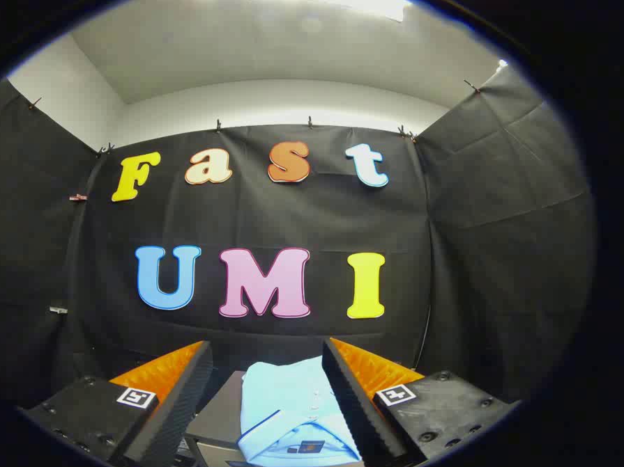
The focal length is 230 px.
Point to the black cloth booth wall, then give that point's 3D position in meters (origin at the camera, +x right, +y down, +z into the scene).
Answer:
[263, 225], at (-0.192, -0.039, 0.891)

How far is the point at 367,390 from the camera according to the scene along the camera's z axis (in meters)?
0.075

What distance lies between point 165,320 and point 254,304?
38.8 centimetres

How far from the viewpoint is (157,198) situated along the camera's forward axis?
88.7cm

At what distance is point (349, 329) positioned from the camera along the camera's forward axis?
78.1cm

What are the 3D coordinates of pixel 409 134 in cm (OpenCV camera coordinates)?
(61.1, -67.4, 115.9)

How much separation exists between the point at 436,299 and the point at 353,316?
0.383 m

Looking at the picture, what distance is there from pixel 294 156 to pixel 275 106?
55.0cm

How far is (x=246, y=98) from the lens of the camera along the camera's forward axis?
4.038 feet

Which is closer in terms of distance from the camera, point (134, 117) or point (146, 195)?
point (146, 195)

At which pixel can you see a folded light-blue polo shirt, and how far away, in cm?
(285, 412), 27.6 cm

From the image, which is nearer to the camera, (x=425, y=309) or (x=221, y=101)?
(x=425, y=309)

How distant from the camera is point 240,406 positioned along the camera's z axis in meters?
0.272

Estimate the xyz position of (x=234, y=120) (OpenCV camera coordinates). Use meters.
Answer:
(-0.418, -0.785, 1.141)

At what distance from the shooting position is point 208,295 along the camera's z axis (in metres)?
0.771

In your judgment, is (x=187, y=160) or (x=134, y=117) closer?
(x=187, y=160)

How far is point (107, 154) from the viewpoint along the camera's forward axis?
96.3 centimetres

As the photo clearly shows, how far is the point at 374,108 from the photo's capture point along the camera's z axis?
128.4cm

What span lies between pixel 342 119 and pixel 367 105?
316 mm
